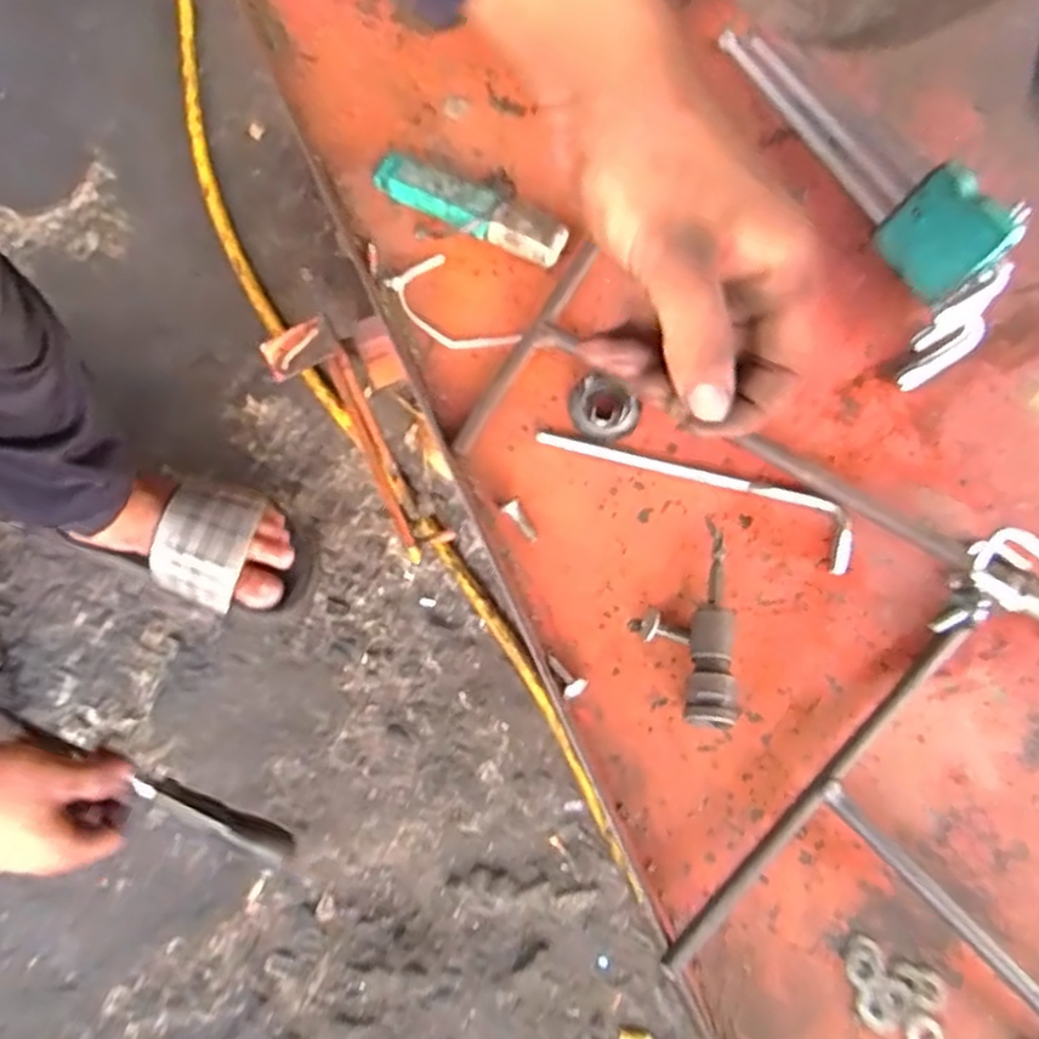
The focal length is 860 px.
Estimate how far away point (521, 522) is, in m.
0.390
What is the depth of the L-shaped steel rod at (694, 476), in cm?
40.4
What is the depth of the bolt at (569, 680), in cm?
37.2
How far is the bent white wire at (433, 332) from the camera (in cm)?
42.9
